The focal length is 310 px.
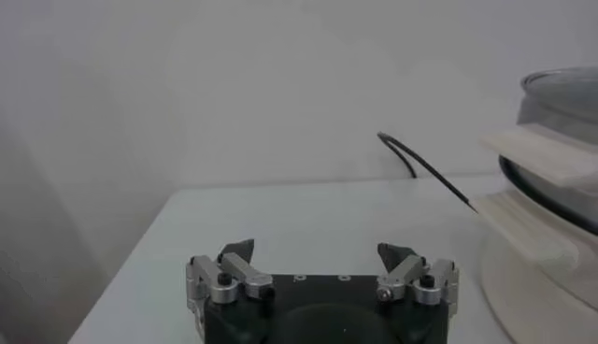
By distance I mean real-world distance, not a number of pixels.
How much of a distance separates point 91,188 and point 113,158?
0.07m

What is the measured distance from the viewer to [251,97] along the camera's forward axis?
0.51 m

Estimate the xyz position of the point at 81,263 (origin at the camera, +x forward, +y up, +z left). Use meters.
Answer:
(0.606, -0.178, 0.436)

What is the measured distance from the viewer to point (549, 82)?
0.825 feet

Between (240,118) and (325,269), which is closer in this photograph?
(325,269)

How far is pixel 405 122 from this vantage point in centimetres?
54.6

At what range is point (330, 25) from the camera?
18.37 inches

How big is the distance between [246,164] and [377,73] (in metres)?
0.28

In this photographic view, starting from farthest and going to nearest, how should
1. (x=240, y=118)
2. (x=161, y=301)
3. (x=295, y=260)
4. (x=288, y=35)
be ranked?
(x=240, y=118)
(x=288, y=35)
(x=295, y=260)
(x=161, y=301)

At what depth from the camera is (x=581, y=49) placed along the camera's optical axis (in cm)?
49.3

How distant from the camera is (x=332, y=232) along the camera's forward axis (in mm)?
449

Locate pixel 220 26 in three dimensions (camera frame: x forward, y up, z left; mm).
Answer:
(457, 219, 119)

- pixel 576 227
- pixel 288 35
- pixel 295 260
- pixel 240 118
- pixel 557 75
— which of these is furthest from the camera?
pixel 240 118

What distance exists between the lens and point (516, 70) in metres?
0.51

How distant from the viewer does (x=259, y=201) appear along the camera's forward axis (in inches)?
21.05

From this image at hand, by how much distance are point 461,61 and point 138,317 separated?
0.57 meters

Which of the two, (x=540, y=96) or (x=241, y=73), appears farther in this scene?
(x=241, y=73)

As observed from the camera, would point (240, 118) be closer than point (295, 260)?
No

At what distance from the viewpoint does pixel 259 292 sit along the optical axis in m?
0.15

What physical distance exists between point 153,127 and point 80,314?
0.47 m

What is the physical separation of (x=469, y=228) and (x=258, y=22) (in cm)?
43.5

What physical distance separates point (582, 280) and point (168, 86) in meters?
0.54

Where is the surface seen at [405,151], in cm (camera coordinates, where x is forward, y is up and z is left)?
(56.9, 4.0, -19.3)
